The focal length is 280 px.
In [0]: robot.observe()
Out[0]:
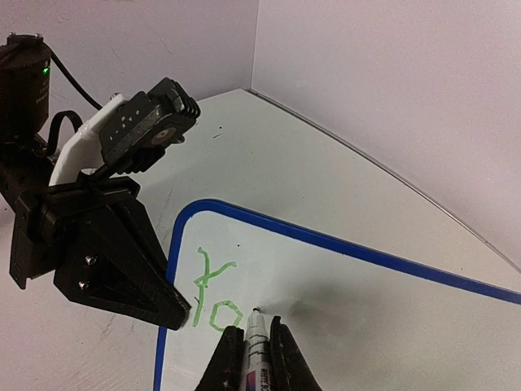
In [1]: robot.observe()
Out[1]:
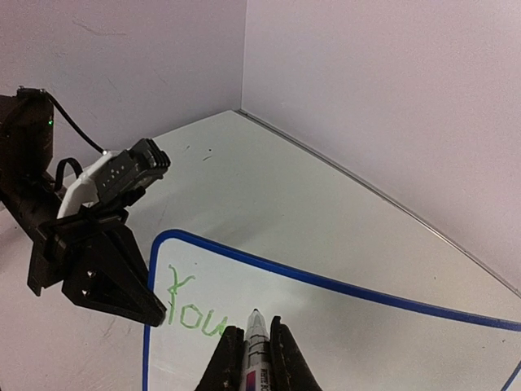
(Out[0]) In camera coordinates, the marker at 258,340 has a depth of 0.08 m.
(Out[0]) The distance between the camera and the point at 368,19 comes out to 0.42 m.
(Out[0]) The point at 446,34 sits 0.33 m from the camera.
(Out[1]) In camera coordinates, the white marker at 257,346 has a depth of 0.08 m.
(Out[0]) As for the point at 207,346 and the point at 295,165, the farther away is the point at 295,165.
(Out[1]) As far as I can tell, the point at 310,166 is 0.58 m from the camera.
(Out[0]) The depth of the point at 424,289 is 0.11 m.
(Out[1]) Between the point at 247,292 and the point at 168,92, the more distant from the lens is the point at 168,92.
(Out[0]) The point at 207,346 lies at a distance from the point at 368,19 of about 0.55 m.
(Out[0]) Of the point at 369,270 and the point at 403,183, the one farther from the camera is the point at 403,183.
